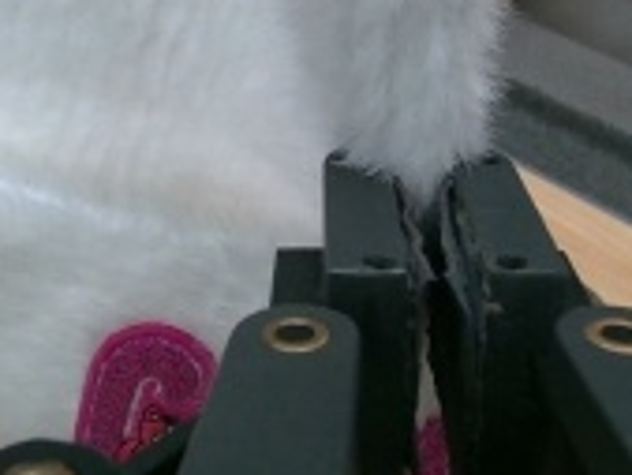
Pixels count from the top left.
Please report the distance between the lens and point (65, 50). Answer in a sentence.
From the lens, point (65, 50) is about 5.8 in away.
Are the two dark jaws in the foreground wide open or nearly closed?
The two dark jaws are nearly closed.
which is nearer, point (155, 39) or point (488, 282)
Answer in a sentence.
Of the two, point (155, 39) and point (488, 282), the one nearest the camera is point (488, 282).
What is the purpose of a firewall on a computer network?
A firewall monitors network traffic and blocks connections that are not permitted.
am i right that the spot at (431, 57) is further from camera than point (286, 331)
(Y/N)
Y
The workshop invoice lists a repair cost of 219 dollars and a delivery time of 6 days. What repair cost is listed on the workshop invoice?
219 dollars
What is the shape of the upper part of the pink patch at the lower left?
The upper part of the pink patch is rounded.
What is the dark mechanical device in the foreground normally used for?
Gripping and holding objects
